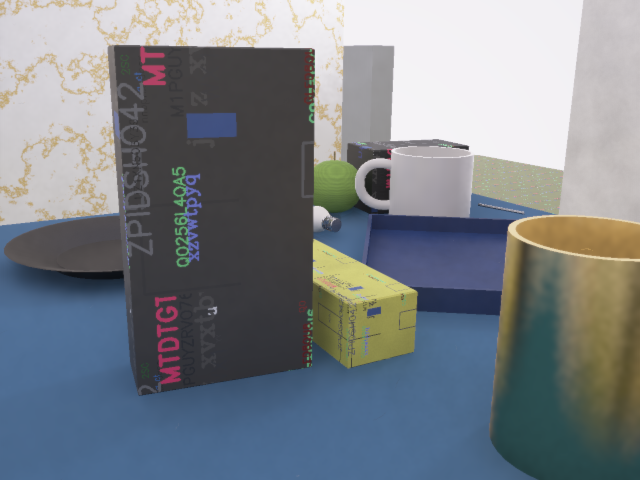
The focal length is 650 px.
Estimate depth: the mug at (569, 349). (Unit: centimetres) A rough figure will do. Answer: roughly 25 cm
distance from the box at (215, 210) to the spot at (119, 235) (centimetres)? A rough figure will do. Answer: roughly 31 cm
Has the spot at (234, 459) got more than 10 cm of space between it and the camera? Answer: yes
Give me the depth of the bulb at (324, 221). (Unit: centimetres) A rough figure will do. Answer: roughly 63 cm
